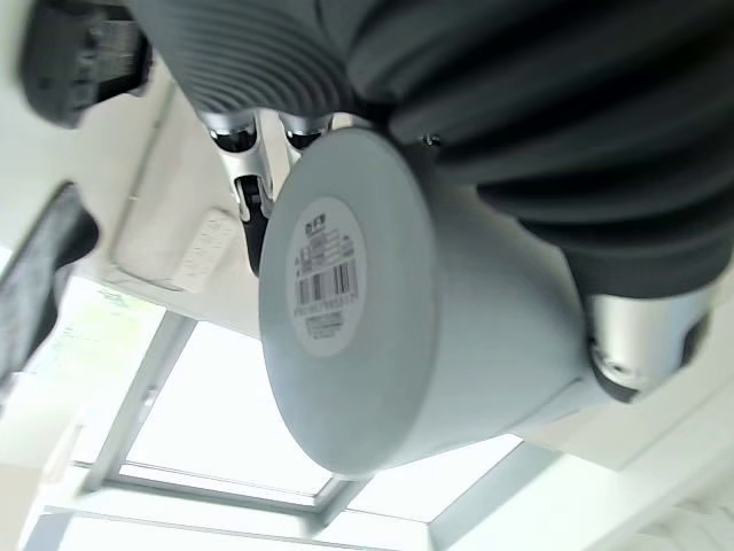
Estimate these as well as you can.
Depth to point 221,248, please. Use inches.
33.7
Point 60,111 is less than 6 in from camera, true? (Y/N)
N
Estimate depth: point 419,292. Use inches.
2.6
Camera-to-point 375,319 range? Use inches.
2.9
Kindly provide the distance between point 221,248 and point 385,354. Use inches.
34.4
